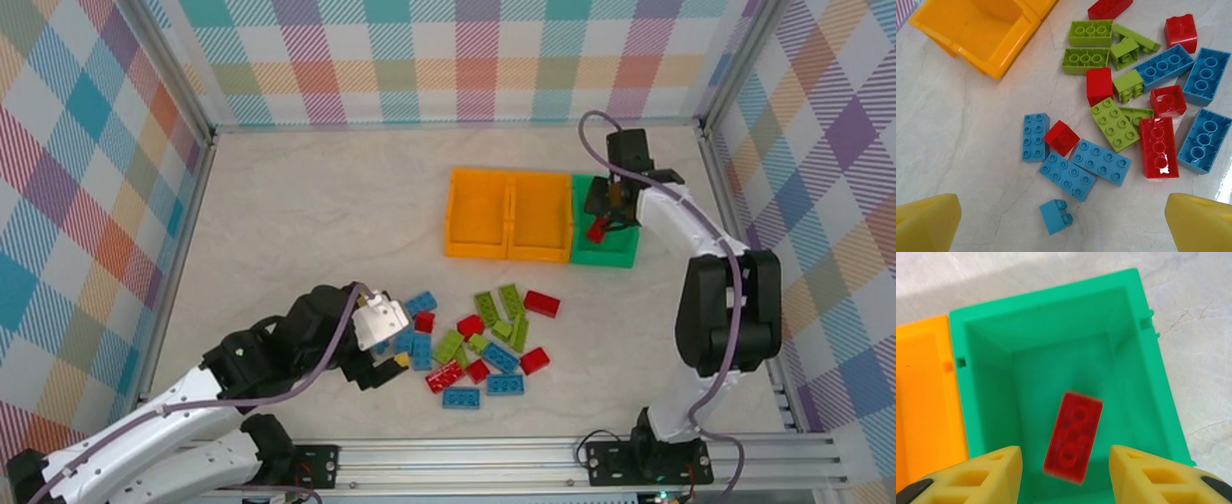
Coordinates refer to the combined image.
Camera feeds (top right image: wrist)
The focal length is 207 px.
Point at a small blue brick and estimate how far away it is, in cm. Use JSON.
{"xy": [1057, 216], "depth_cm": 21.9}
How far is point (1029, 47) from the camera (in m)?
0.350
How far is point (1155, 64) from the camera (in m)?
0.262
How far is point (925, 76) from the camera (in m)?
0.400
